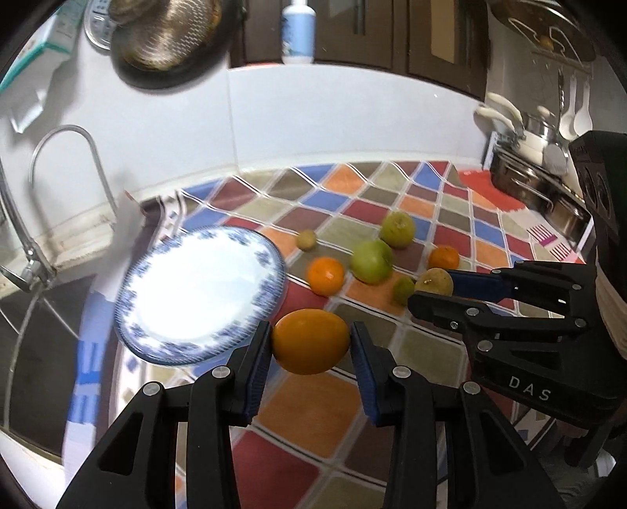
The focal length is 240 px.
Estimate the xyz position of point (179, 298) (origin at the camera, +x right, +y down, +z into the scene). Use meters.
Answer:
(-0.152, 0.037, 0.247)

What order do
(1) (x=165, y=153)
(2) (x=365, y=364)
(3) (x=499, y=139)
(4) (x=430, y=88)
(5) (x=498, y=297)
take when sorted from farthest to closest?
(3) (x=499, y=139) > (4) (x=430, y=88) > (1) (x=165, y=153) > (5) (x=498, y=297) > (2) (x=365, y=364)

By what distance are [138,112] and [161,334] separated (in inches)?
14.65

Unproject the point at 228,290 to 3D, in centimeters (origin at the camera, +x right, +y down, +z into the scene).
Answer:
(-9.2, 2.8, 25.7)

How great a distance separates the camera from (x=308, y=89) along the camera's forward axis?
35.3 cm

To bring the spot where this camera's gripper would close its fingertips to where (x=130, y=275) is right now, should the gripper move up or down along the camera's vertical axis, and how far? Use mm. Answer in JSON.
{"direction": "up", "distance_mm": 22}

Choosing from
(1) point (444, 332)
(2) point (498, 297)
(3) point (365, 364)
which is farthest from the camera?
(1) point (444, 332)

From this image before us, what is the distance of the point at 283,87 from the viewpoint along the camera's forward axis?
339 millimetres

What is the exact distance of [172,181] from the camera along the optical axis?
385 millimetres

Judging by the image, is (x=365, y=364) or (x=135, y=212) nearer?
(x=365, y=364)

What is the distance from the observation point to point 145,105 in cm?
27.0

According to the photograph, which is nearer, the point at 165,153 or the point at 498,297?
the point at 498,297

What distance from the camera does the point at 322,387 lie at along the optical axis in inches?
7.17

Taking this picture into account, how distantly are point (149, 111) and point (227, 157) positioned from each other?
7.16 inches

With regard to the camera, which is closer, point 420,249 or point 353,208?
point 420,249

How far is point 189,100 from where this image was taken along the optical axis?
299mm

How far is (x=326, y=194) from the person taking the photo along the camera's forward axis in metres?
0.436

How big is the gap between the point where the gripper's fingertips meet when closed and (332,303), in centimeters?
11.9

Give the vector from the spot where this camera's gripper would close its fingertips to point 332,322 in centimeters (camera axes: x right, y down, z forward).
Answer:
(1.0, -0.9, -2.3)

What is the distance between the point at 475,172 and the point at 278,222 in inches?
24.21

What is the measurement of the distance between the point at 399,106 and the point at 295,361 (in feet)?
1.772

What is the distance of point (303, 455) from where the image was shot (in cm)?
13.8

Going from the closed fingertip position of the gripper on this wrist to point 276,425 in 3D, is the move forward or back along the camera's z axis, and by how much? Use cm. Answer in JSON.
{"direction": "forward", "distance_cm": 2.6}

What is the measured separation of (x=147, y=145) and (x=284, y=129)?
0.848ft

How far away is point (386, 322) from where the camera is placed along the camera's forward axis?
23.0cm

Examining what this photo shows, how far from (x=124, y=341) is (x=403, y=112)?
62.9 centimetres

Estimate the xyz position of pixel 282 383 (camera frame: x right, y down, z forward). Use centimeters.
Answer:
(-2.4, 9.9, 18.4)
